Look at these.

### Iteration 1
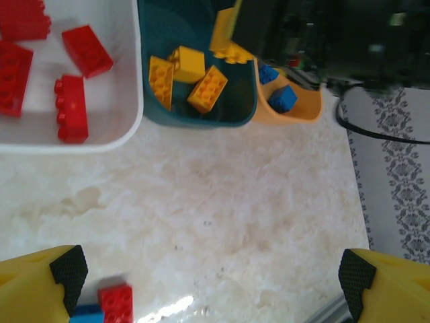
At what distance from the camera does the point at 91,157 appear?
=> 29.3 centimetres

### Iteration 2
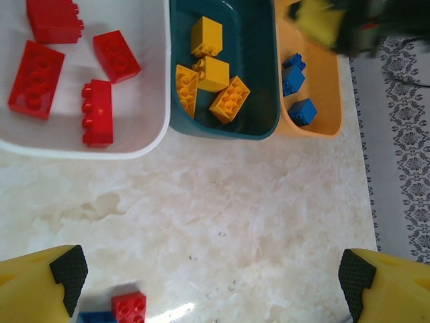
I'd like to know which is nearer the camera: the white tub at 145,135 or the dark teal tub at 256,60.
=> The white tub
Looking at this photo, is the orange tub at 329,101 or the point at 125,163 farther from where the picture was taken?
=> The orange tub at 329,101
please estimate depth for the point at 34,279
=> 6.8 centimetres
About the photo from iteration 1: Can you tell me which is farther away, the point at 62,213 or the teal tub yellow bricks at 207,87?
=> The teal tub yellow bricks at 207,87
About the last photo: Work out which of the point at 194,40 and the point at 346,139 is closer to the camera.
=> The point at 194,40
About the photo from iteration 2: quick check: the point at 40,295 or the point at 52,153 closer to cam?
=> The point at 40,295
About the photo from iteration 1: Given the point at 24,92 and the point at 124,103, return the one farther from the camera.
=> The point at 124,103
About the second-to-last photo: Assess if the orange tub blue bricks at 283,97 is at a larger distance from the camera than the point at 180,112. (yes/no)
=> Yes
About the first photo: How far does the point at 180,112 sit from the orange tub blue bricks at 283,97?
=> 19.1 centimetres
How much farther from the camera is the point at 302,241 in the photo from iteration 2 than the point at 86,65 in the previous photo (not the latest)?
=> 18.1 centimetres
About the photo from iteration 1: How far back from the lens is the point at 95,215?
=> 28.8 centimetres
